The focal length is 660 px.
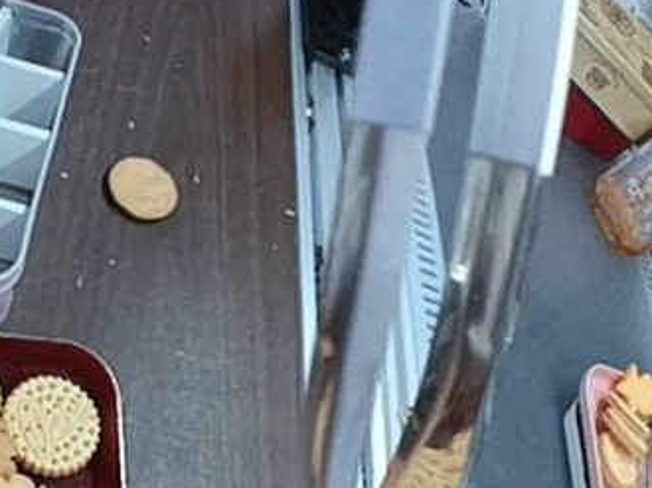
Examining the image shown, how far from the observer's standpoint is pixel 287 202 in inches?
17.74

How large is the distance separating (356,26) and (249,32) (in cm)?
10.4

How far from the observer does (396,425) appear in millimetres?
401

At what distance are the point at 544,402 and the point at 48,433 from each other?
378mm

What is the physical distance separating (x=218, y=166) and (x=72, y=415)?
202mm

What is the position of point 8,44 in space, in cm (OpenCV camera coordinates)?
(-17.8, -12.0, 34.1)

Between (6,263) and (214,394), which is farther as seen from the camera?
(214,394)

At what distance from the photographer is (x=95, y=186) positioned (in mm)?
371

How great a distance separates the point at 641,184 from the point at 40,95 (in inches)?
22.87

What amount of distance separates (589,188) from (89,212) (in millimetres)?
575

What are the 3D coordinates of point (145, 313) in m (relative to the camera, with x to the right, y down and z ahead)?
(-0.098, 0.037, 0.348)

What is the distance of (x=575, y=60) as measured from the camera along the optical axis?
2.234 ft

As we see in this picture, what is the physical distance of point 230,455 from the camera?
1.095 feet

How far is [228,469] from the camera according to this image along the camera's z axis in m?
0.33

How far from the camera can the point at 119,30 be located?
447 mm

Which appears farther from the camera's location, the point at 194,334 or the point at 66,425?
the point at 194,334

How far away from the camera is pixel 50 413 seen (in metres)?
0.28

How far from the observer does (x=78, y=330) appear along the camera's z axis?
321 mm

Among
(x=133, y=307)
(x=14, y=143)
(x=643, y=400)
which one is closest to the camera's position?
(x=14, y=143)

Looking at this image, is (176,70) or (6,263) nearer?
(6,263)

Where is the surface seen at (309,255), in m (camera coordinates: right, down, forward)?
(-0.011, 0.008, 0.437)

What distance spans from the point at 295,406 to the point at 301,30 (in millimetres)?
341

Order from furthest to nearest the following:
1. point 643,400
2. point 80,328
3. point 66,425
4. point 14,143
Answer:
point 643,400
point 80,328
point 14,143
point 66,425
